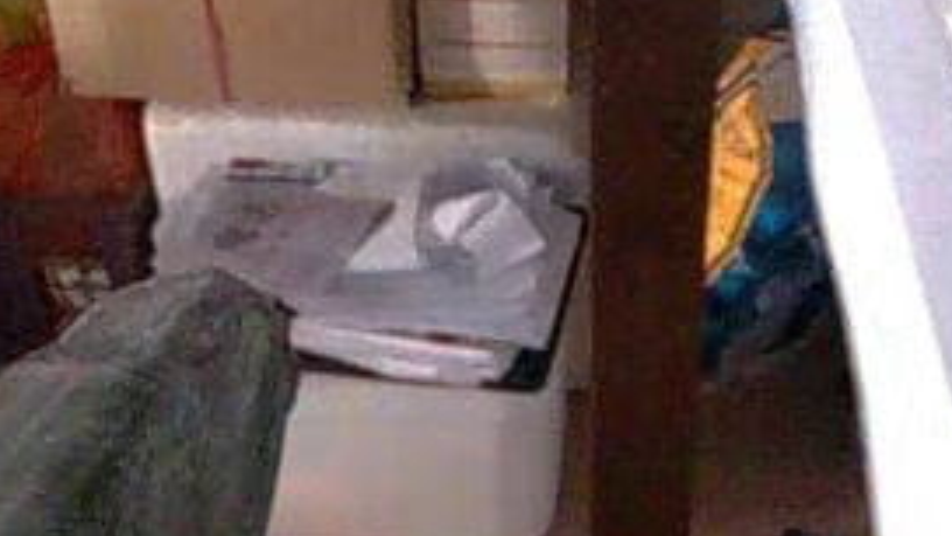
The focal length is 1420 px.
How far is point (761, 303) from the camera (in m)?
1.137
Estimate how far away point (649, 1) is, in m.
0.643
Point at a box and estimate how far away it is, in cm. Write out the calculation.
Position in the image: (204, 33)
Endpoints: (54, 33), (407, 33)
Span in pixels = 407 - 54 = 353 px
Real span ≈ 29.0 cm
Distance from the camera = focal length × real span / span in pixels = 1420 × 29.0 / 353 = 116.7 cm
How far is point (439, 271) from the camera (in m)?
1.039
